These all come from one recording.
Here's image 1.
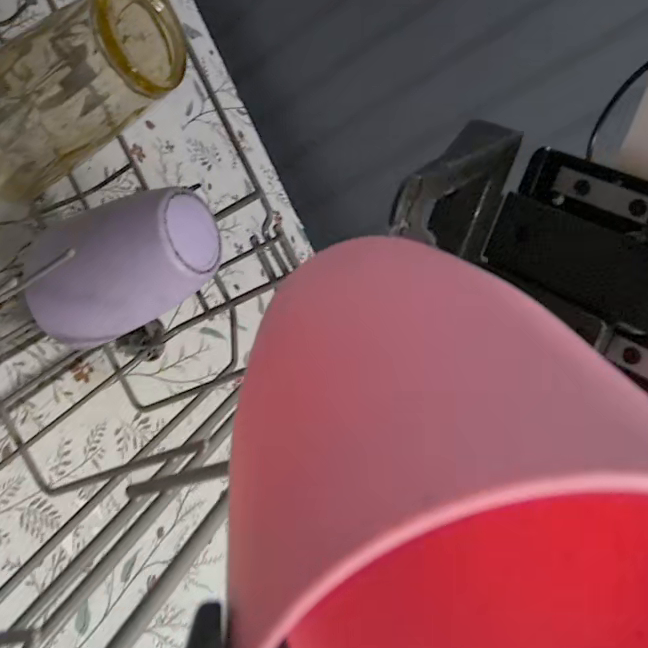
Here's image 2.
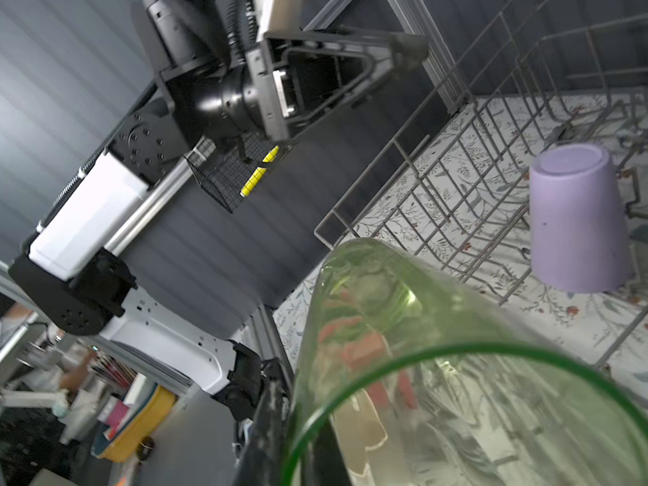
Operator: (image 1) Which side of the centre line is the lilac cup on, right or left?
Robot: Left
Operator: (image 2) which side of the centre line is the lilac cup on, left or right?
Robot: Right
